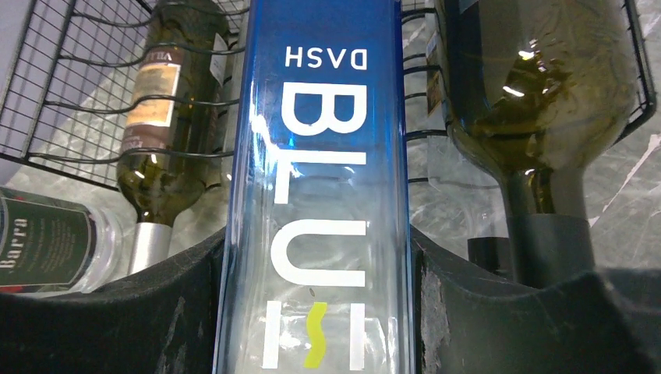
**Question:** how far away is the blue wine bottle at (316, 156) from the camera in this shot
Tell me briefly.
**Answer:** Maybe 4.3 inches.

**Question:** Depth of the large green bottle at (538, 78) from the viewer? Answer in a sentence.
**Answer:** I'd say 5.2 inches.

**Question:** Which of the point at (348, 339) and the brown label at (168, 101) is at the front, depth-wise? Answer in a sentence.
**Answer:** The point at (348, 339) is closer.

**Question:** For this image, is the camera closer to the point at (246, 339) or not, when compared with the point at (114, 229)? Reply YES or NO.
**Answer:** YES

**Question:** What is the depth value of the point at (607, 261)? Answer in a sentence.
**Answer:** It's 10.0 inches away.

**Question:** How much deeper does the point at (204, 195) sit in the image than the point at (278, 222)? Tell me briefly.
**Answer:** 9.4 inches behind.

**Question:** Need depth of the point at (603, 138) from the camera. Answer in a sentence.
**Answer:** That's 5.3 inches.

